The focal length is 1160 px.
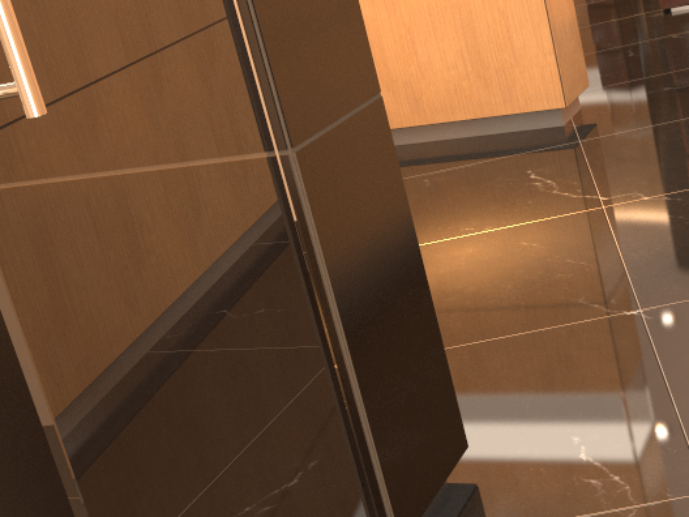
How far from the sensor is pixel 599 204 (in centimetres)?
434

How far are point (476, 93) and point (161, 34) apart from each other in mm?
3962

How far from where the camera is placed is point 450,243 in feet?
14.3

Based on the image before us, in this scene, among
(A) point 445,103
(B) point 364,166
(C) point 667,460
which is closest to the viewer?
(B) point 364,166

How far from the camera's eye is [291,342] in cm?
214

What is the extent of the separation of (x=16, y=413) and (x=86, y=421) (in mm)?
1396

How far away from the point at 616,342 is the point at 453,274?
3.05 ft

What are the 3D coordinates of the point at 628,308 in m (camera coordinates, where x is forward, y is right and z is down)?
(3.40, 0.84, 0.15)

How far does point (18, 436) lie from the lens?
2.86 metres

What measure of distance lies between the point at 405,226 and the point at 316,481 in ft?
2.12

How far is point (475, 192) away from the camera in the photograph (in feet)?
16.0

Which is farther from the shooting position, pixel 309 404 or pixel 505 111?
pixel 505 111

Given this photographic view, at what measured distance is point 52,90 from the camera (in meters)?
1.53

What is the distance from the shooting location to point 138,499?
5.26ft

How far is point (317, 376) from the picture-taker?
223cm

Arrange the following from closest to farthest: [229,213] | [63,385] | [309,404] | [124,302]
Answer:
1. [63,385]
2. [124,302]
3. [229,213]
4. [309,404]

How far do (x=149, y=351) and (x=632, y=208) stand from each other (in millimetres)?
2882

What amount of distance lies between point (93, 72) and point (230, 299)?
473 mm

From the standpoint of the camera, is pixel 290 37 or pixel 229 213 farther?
pixel 290 37

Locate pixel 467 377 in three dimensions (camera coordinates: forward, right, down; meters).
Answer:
(3.25, 0.35, 0.33)

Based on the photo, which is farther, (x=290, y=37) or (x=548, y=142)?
(x=548, y=142)

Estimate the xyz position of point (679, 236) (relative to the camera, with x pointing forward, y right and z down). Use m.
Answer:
(3.82, 1.13, -0.07)

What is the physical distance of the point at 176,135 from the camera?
1.83 m
